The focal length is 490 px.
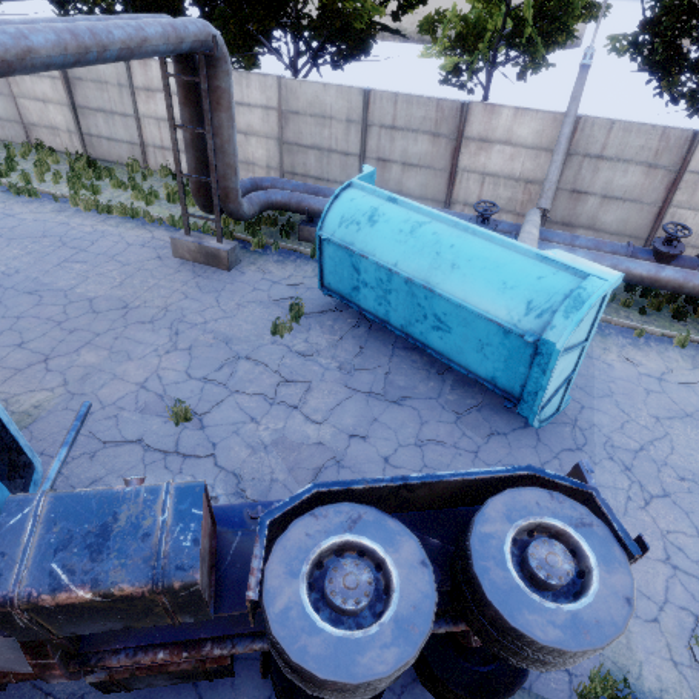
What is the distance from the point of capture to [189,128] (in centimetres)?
1146

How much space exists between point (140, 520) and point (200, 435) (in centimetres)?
486

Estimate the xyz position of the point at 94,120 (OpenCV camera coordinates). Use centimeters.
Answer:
(-963, -859, 1884)

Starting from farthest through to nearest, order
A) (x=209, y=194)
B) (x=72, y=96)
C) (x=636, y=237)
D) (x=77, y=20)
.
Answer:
(x=72, y=96) > (x=636, y=237) > (x=209, y=194) > (x=77, y=20)

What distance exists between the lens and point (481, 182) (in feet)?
49.3

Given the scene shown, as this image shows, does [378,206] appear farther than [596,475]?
Yes

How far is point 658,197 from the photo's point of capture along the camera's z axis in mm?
13611

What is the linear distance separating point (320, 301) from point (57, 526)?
9.03m

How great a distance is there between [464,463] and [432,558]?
13.1 ft

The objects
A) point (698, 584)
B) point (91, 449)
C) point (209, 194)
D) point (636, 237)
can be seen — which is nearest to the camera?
point (698, 584)

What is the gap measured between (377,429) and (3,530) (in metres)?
6.04

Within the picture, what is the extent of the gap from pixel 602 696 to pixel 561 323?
4706 millimetres

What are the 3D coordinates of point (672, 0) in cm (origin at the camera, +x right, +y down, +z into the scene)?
(869, -936, 1384)

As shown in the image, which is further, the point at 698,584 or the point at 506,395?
the point at 506,395

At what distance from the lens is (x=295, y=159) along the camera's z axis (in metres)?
16.7

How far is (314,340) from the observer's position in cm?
1068

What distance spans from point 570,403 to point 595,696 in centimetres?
538

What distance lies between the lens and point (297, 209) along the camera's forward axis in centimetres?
1429

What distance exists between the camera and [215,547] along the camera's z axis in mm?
4164

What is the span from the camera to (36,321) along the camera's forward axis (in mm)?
10552

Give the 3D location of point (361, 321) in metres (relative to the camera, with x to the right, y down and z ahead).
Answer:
(0.28, -0.61, 11.34)

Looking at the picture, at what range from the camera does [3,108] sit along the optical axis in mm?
20096

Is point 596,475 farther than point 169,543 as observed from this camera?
Yes
